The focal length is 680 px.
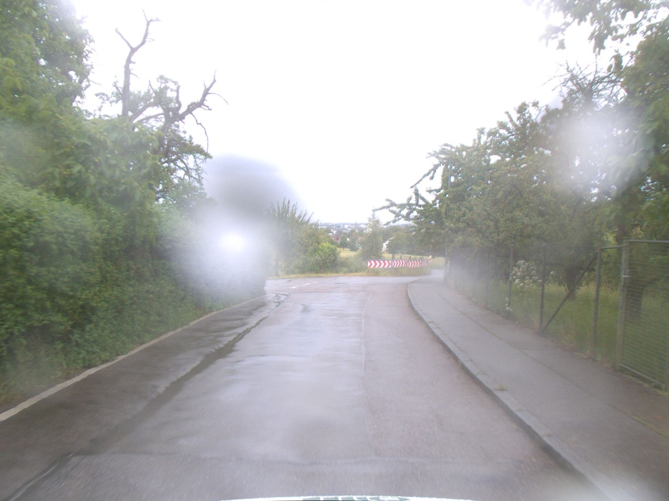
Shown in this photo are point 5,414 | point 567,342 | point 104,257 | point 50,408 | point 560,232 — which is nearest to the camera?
point 5,414

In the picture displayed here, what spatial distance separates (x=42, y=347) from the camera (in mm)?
7286

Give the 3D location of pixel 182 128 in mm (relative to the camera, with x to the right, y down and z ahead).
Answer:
(-4689, -3597, 20737)

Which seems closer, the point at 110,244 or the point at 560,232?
the point at 110,244

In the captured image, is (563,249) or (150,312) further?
(563,249)

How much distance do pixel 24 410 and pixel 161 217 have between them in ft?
14.3

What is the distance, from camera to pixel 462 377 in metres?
8.35

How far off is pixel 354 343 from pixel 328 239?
50768 millimetres

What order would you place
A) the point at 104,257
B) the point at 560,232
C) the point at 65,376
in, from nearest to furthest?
the point at 65,376 → the point at 104,257 → the point at 560,232

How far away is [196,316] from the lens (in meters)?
13.9

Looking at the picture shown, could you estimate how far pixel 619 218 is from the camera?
858 cm

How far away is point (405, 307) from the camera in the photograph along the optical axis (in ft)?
60.4

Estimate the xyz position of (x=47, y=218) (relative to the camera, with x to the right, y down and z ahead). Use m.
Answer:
(-2.84, -0.30, 6.63)

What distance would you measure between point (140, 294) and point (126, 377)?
2535 millimetres

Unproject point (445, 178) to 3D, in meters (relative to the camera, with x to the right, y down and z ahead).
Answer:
(5.35, -3.29, 32.54)

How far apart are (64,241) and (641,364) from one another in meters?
6.68

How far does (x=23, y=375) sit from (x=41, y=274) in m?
1.00

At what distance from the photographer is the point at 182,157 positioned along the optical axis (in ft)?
66.3

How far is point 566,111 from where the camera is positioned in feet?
44.5

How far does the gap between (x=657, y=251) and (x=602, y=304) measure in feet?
5.70

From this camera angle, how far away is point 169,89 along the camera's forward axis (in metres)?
19.0

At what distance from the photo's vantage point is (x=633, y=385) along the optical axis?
24.3 ft

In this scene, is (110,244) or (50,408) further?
(110,244)
